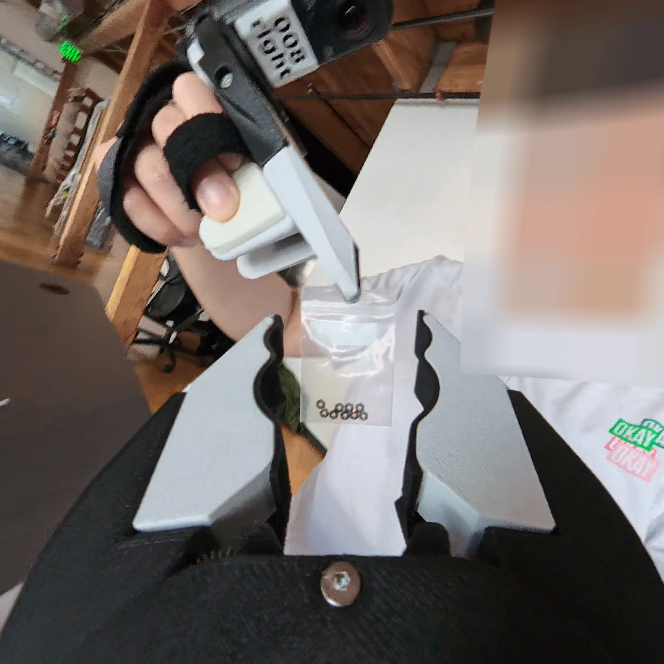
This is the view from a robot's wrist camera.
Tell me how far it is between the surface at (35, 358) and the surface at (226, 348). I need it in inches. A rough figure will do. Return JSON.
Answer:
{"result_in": 121}
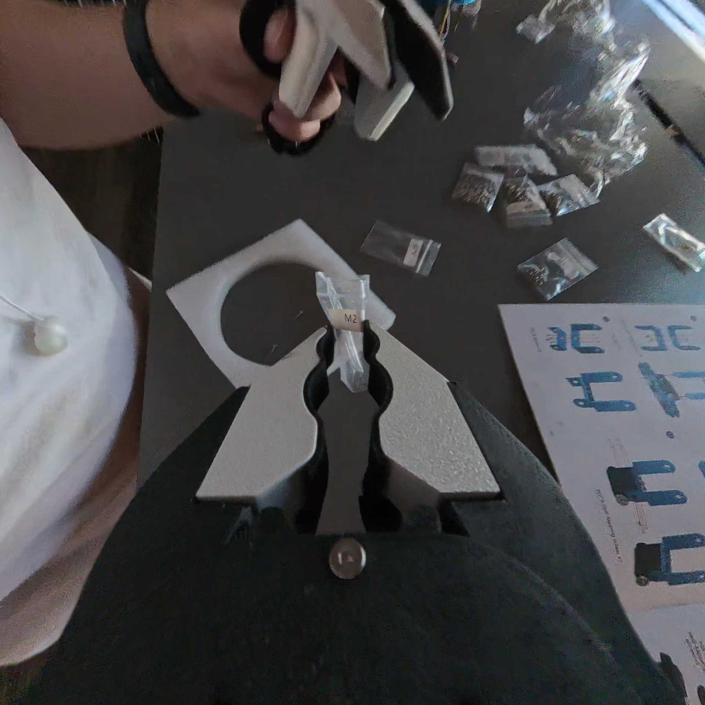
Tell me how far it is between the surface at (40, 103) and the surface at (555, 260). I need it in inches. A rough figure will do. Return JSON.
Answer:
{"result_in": 17}
